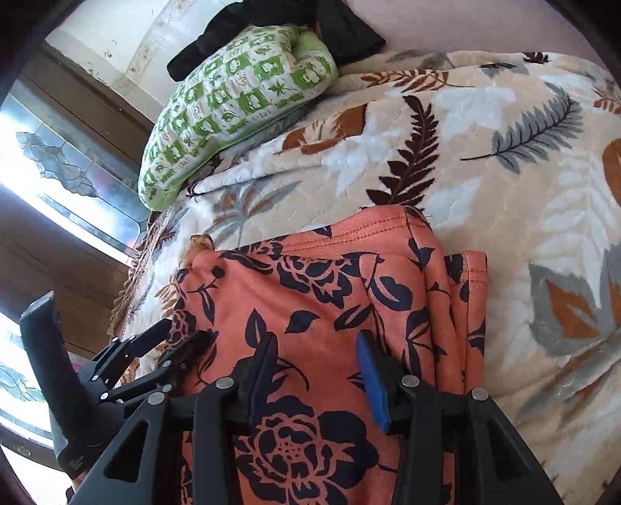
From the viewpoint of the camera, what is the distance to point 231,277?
168 mm

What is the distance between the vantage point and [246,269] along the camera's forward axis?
0.529 ft

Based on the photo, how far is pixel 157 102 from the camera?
0.701 m

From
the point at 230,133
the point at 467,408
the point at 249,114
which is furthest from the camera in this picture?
the point at 230,133

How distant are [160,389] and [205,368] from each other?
38 millimetres

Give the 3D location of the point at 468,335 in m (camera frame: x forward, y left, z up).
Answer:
(0.094, -0.073, -0.029)

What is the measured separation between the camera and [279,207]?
0.252 meters

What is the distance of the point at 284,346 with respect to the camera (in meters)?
0.122

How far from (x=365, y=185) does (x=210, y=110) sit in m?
0.296

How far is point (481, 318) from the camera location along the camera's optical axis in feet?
0.314

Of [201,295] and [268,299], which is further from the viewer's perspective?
[201,295]

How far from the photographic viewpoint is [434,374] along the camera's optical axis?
0.278 feet

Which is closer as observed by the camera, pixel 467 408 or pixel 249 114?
pixel 467 408

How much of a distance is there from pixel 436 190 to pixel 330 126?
0.548 ft

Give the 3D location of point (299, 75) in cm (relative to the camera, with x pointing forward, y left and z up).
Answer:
(24.3, 2.2, 27.2)

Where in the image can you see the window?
[58, 171]

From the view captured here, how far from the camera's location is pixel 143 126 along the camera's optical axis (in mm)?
696

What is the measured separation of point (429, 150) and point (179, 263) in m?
0.357
